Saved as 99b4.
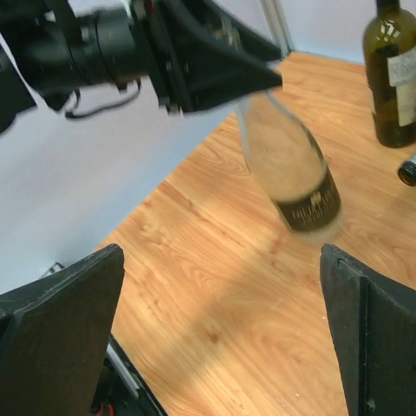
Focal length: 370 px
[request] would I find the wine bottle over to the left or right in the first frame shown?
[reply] Right
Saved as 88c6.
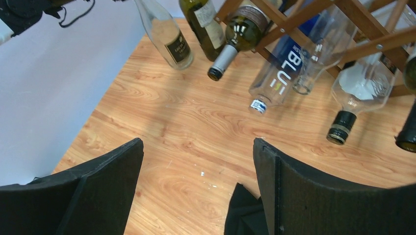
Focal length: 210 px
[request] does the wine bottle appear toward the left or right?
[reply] Right
